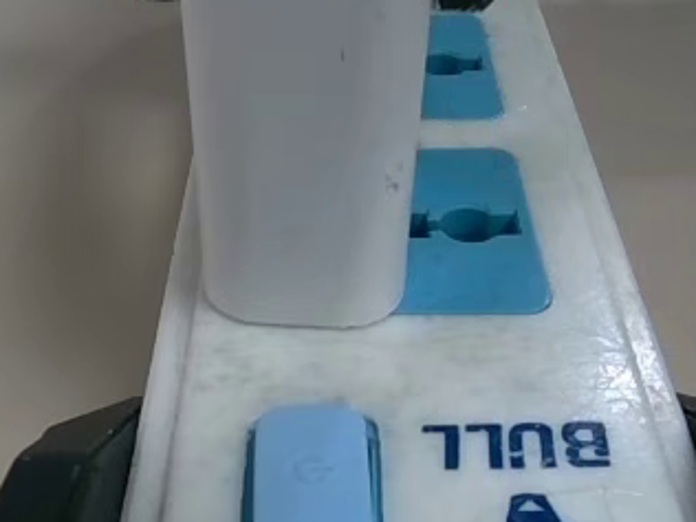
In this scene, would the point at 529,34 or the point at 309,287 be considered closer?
the point at 309,287

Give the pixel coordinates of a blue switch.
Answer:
[309, 496]

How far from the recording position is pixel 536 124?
5.22 inches

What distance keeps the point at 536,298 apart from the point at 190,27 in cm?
4.9

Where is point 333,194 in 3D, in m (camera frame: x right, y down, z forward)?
(-0.001, -0.006, 0.087)

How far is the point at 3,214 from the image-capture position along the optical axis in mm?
163

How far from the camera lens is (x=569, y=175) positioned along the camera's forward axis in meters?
0.122

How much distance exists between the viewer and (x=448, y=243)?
4.24 inches

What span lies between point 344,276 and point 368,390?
0.041 ft

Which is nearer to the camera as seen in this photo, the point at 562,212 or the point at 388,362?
the point at 388,362

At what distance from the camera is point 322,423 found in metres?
0.084

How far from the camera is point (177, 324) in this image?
0.100 m

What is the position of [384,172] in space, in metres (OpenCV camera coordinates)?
(0.003, -0.008, 0.086)

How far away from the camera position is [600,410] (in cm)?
9.0

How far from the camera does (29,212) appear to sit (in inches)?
6.42

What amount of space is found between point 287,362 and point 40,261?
0.076m

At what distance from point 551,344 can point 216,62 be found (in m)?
0.047

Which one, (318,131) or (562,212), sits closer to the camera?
(318,131)
